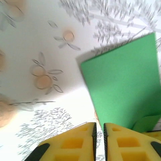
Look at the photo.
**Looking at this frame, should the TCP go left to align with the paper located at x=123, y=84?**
No

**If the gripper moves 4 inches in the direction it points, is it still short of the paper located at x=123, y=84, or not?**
No

